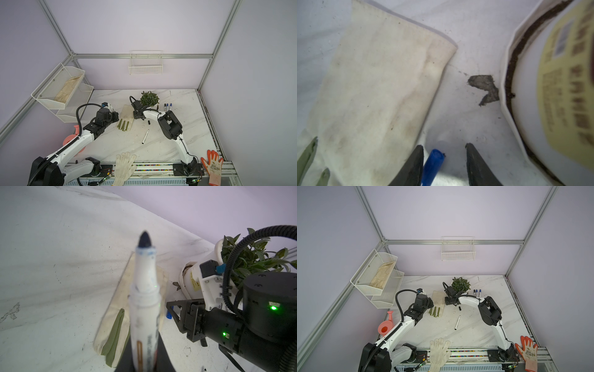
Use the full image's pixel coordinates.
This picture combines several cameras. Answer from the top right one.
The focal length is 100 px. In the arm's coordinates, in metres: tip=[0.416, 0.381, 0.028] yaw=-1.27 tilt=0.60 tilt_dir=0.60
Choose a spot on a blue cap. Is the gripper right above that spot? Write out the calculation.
Blue cap: pixel (433, 164)
Where the gripper would land: (443, 146)
Error right in the image ≈ -0.008 m
Error up in the image ≈ -0.011 m
Image right, in the arm's axes = (cos(yaw), sin(yaw)) = (cos(-1.27), sin(-1.27)) = (0.296, -0.955)
Image up, in the arm's axes = (-sin(yaw), cos(yaw)) = (0.955, 0.296)
Move = error right × image right + error up × image up = -0.008 × (0.296, -0.955) + (-0.011) × (0.955, 0.296) = (-0.013, 0.004) m
Goal = tip + move = (0.416, 0.381) + (-0.013, 0.004) = (0.403, 0.385) m
Length of the move = √((-0.013)² + 0.004²) = 0.014 m
Lined up (within 0.02 m)? 0.014 < 0.02, so yes
